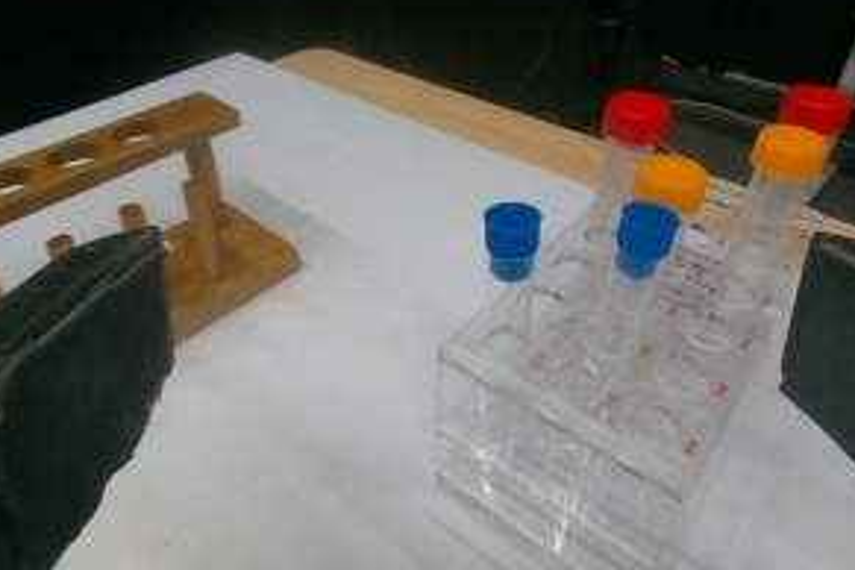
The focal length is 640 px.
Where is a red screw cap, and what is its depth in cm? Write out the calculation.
Location: (639, 110)
Edge pixels: (603, 118), (668, 118)
Size in pixels = 668 − 603 = 65 px
Physical size ≈ 2.1 cm
Depth = focal length × physical size ÷ size in pixels = 640 × 2.1 ÷ 65 = 20.7 cm
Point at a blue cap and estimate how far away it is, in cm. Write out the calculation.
Location: (650, 221)
Edge pixels: (633, 278), (654, 205)
Size in pixels = √((654 − 633)² + (278 − 205)²) = 76 px
Physical size ≈ 2.2 cm
Depth = focal length × physical size ÷ size in pixels = 640 × 2.2 ÷ 76 = 18.5 cm
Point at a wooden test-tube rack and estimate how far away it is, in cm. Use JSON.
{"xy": [227, 257], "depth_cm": 33.3}
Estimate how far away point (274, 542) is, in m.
0.224
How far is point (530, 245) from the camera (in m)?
0.180
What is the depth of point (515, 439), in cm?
20.6
